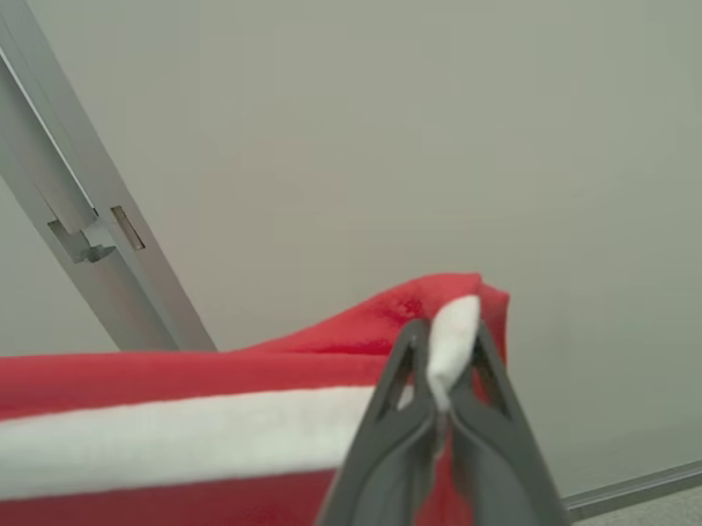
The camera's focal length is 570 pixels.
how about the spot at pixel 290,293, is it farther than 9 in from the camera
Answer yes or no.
yes
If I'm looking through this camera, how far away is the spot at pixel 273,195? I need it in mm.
425 mm
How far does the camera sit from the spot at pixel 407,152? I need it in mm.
410 mm
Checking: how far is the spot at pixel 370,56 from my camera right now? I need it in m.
0.385 m
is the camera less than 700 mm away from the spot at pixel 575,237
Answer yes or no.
yes
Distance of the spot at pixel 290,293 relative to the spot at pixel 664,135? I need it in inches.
12.1 in
